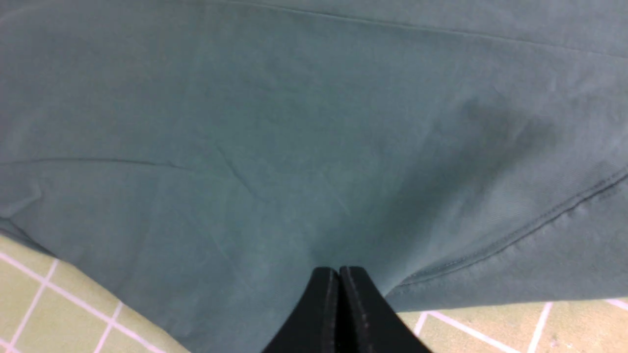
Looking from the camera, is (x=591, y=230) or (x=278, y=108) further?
(x=278, y=108)

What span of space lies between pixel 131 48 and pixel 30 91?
0.230 feet

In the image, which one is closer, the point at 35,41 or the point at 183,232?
the point at 183,232

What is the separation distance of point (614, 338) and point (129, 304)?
9.09 inches

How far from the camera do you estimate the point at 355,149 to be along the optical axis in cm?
22.9

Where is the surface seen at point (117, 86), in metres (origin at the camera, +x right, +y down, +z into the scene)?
(-0.121, -0.058, 0.263)

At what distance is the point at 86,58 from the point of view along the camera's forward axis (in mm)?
272

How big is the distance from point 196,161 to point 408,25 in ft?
0.446

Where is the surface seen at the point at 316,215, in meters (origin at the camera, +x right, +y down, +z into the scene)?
(-0.003, 0.016, 0.225)

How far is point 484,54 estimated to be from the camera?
0.229 m

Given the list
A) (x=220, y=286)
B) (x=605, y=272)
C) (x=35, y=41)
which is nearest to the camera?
(x=605, y=272)

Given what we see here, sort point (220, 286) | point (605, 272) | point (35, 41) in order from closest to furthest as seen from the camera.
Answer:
point (605, 272) < point (220, 286) < point (35, 41)

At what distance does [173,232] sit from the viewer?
0.779ft

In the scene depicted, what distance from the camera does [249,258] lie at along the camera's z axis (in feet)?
0.744

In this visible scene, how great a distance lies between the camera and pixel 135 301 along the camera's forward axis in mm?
234

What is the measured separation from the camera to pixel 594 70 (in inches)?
8.57

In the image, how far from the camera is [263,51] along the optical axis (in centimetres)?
25.1

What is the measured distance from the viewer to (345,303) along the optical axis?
9.5 cm

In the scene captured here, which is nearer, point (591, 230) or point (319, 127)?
point (591, 230)

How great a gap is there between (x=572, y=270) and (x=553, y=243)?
0.014 metres

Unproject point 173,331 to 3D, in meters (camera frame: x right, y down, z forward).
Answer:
(-0.076, 0.074, 0.227)

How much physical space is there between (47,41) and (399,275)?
258 mm

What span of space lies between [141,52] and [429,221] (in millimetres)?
193
